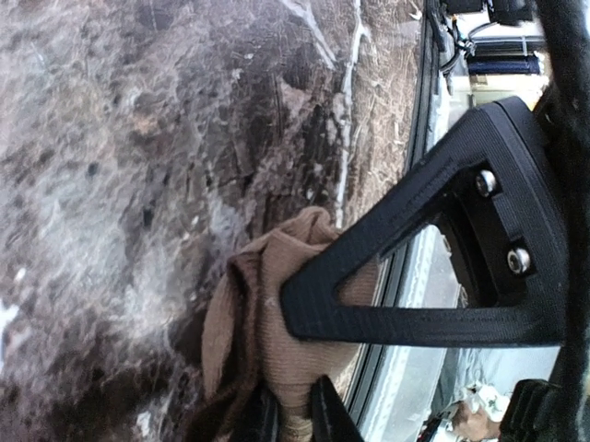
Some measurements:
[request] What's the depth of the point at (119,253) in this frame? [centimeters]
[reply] 6.3 cm
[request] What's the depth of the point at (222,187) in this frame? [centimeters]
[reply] 8.6 cm
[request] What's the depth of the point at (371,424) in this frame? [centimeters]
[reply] 20.7 cm
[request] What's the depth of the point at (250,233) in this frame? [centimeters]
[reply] 9.6 cm
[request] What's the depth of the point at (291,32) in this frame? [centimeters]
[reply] 10.3 cm
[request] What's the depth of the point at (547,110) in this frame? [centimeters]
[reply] 6.6 cm
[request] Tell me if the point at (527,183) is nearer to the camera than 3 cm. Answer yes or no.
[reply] no
